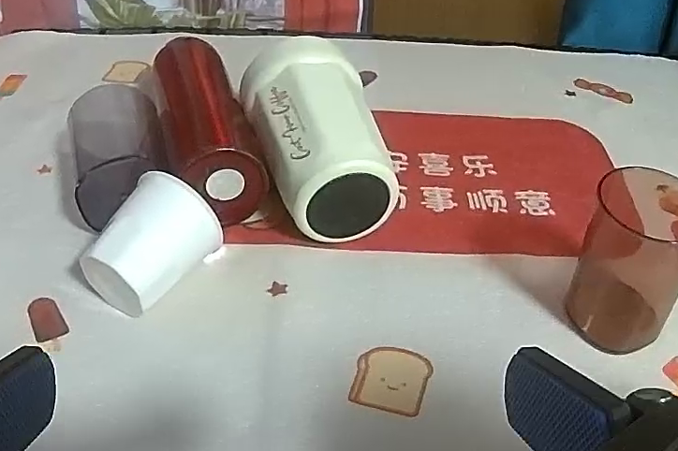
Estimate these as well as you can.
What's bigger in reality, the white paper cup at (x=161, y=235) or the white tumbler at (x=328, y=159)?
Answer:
The white tumbler.
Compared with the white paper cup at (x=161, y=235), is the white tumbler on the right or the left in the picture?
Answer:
Right.
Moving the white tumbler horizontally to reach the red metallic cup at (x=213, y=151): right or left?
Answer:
Left.
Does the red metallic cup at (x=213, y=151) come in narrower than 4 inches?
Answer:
Yes.
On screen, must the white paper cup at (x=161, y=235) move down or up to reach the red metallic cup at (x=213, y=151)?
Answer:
Up.
